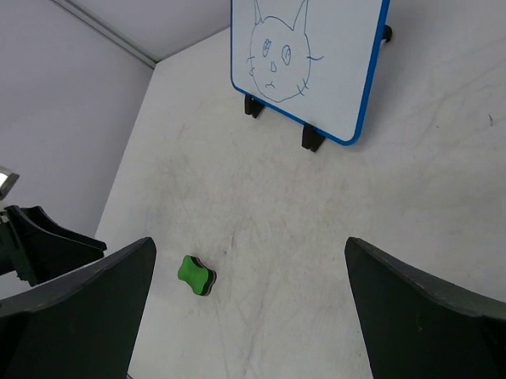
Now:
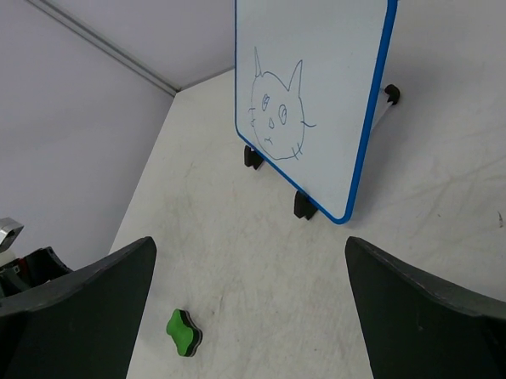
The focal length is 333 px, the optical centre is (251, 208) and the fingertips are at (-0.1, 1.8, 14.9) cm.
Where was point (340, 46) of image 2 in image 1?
out of view
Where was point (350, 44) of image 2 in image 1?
out of view
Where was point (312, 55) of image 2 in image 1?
out of view
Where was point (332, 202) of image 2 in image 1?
[341, 127]
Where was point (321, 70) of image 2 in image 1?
[329, 2]
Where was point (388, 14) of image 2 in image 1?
out of view
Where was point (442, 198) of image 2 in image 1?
[439, 112]
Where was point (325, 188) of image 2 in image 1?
[332, 116]
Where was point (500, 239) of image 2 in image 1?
[492, 135]
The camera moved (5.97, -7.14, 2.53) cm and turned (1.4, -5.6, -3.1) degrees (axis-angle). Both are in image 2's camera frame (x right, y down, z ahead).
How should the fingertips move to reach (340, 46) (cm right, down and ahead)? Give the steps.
In image 1: out of view, so can't triangulate
Depth by eye ≈ 28.2 cm
Right of the camera ≈ 7.6 cm
Down from the camera ≈ -13.9 cm
From the fingertips = (right, down, depth) - fingertips = (7.6, -13.9, 28.2) - (-0.1, 1.8, 14.9) = (7.7, -15.7, 13.3) cm
Would the fingertips close on that exact spot? no
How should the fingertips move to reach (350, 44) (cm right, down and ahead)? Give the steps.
In image 1: out of view, so can't triangulate
Depth by eye ≈ 27.0 cm
Right of the camera = (x - centre x) · depth / focal length = (350 - 251) · 27.0 / 333 = 8.0 cm
Down from the camera = (y - centre y) · depth / focal length = (44 - 208) · 27.0 / 333 = -13.3 cm
From the fingertips = (right, down, depth) - fingertips = (8.0, -13.3, 27.0) - (-0.1, 1.8, 14.9) = (8.1, -15.1, 12.1) cm
Would the fingertips close on that exact spot? no
